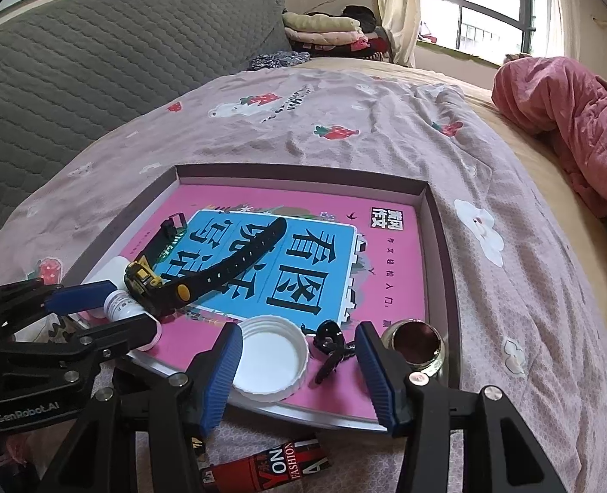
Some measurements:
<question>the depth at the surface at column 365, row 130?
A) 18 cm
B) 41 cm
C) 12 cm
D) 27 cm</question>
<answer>B</answer>
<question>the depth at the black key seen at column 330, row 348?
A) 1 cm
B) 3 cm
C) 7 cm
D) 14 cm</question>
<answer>D</answer>
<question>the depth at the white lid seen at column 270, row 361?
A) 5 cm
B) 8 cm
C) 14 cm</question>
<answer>C</answer>
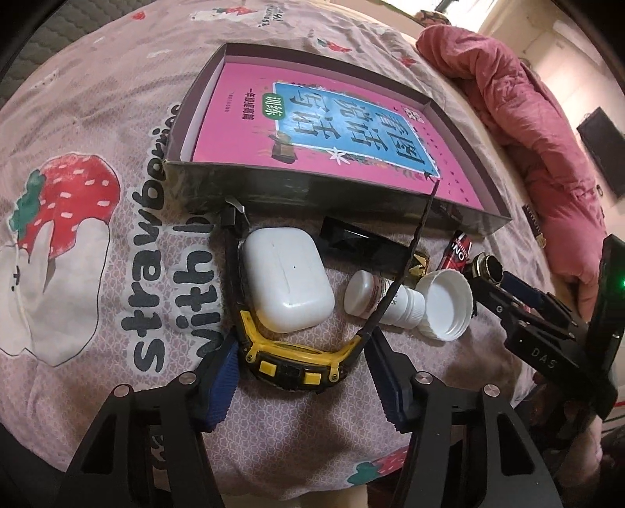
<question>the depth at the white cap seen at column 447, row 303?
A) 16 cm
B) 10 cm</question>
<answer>A</answer>
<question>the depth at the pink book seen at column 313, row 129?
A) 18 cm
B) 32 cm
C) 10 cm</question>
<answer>A</answer>
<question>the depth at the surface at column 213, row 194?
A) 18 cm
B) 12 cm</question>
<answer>B</answer>
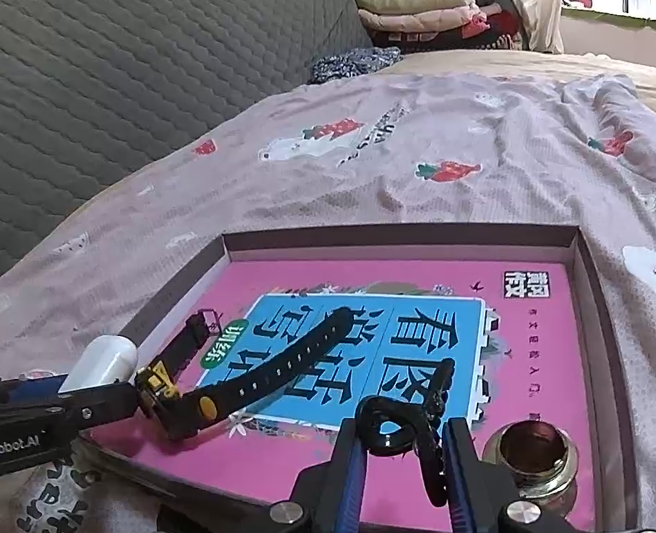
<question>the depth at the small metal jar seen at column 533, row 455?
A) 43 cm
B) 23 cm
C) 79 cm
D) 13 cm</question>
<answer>D</answer>
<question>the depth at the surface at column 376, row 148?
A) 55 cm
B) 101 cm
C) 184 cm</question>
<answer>A</answer>
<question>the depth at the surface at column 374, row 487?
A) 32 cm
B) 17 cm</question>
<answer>B</answer>
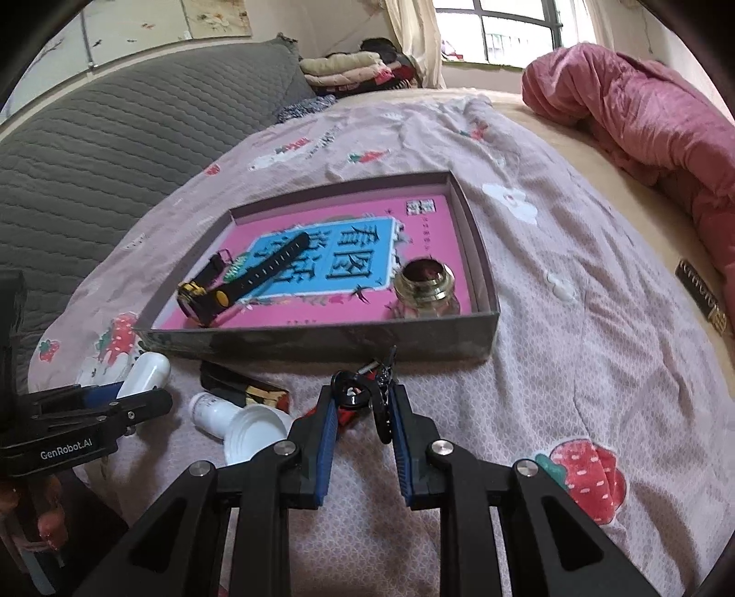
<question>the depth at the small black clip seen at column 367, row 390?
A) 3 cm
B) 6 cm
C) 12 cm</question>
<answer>C</answer>
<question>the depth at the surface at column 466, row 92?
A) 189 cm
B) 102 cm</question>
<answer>B</answer>
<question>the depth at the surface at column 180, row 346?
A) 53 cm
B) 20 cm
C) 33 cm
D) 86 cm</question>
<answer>B</answer>
